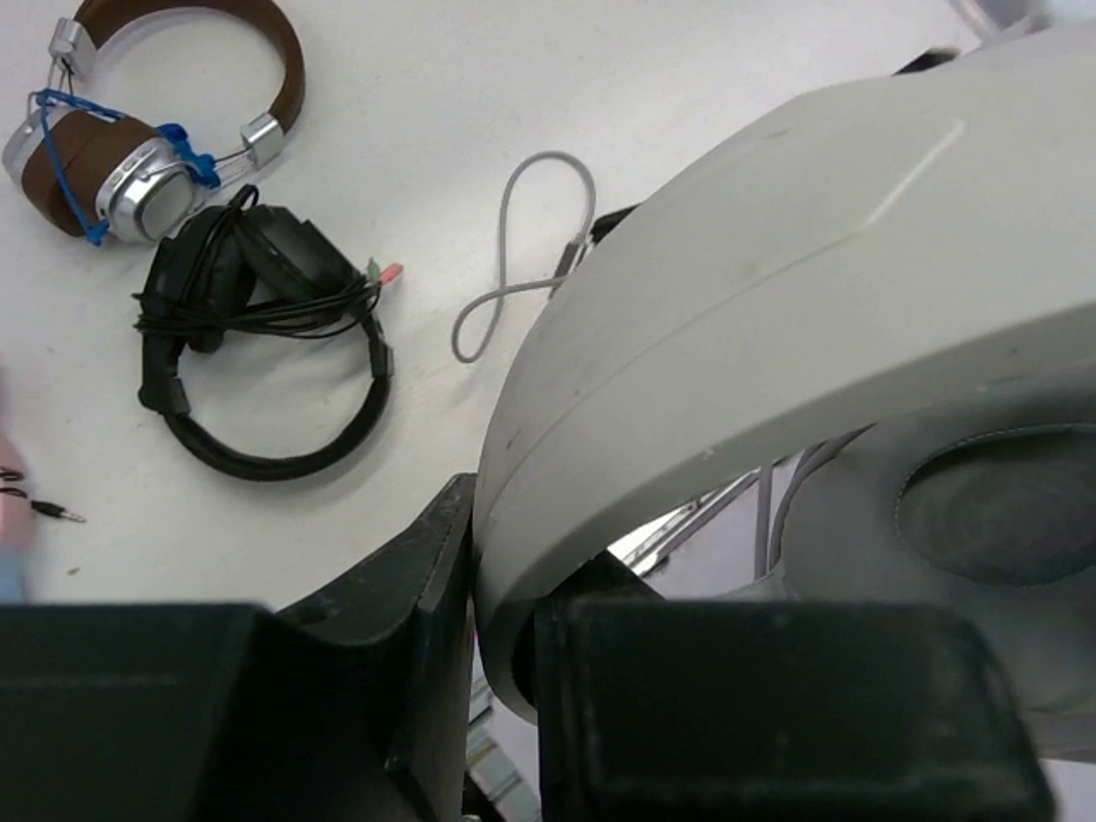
In the depth comparison of the grey ear cup near 956,506 and the headphones near 233,247, the closer one is the grey ear cup.
The span of the headphones near 233,247 from edge to edge is 169 mm.
